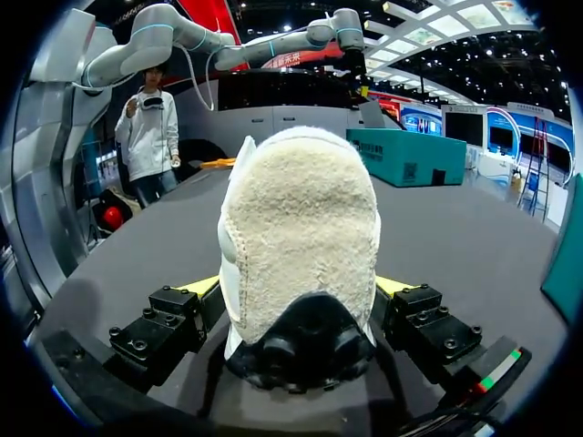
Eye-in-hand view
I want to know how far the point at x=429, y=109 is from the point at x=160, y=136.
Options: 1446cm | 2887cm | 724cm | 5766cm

724cm

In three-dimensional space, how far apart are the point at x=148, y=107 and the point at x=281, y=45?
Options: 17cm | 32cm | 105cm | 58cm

105cm

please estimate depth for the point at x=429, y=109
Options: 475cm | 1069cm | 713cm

475cm

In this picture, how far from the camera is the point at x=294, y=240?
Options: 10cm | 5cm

5cm

